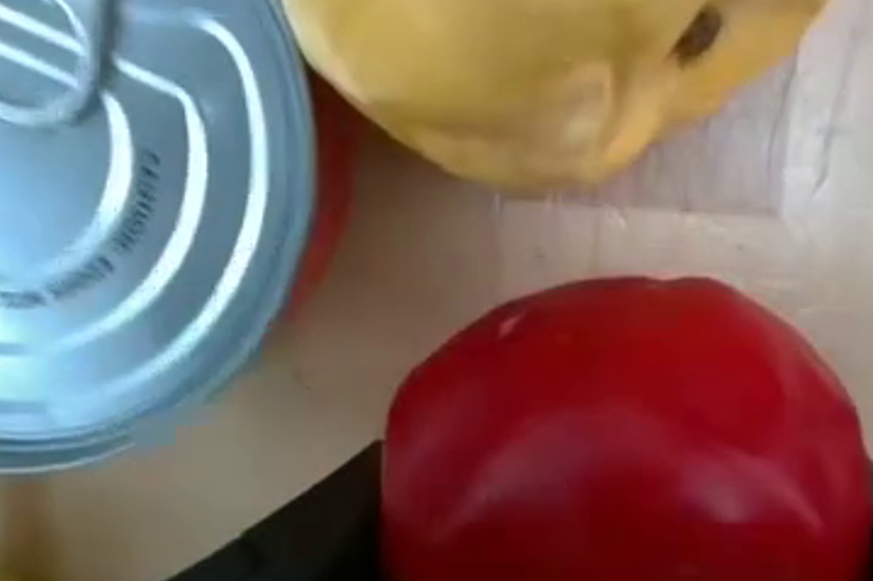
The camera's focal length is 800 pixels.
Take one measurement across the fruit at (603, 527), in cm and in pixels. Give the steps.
Actual span ≈ 4.8 cm
Edges: (383, 527), (869, 527)
Apparent span = 869 − 383 = 486 px
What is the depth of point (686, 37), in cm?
8.4
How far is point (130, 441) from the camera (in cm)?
10.7
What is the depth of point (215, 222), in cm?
10.1
